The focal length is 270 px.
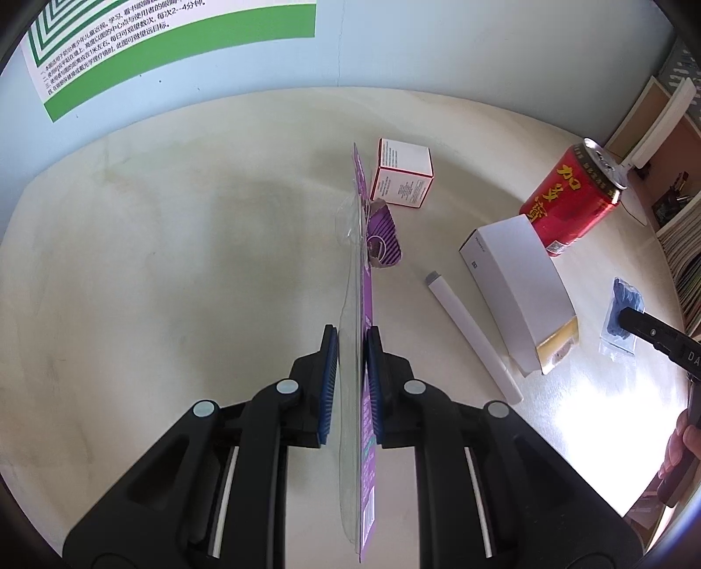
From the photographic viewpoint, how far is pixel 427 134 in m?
0.27

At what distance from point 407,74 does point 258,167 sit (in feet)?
0.87

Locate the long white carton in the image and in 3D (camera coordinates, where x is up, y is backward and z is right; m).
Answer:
[517, 285], at (-0.008, -0.162, 0.115)

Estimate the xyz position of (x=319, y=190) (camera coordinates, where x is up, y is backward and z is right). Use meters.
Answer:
(0.071, -0.222, -0.027)

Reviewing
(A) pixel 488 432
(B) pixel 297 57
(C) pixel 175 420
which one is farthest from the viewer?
(B) pixel 297 57

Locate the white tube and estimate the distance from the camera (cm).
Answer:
[471,337], 17.4 cm

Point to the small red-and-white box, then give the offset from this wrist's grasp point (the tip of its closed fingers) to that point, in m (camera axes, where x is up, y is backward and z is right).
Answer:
[403,177], offset (0.108, -0.063, 0.040)

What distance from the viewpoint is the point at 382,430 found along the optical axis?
6.6cm

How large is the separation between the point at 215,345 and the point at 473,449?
0.16 meters

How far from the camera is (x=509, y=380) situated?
159mm

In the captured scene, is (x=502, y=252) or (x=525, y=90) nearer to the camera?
(x=502, y=252)

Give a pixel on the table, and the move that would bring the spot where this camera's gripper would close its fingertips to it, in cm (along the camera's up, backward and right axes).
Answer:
(175, 263), offset (4.3, -5.2, -14.0)

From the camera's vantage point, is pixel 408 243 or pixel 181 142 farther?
pixel 181 142

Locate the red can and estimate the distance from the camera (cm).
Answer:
(570, 193), 15.6 cm

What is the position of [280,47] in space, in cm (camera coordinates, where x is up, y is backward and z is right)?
(29.3, -24.7, -9.2)

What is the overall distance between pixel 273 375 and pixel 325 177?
6.64 inches

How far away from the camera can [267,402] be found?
0.07 m

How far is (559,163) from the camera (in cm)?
16.3

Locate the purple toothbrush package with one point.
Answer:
(366, 307)

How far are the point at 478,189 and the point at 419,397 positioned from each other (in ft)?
0.78

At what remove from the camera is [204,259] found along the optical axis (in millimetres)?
186

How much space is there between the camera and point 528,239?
0.18 m

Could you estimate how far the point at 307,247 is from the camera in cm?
19.8
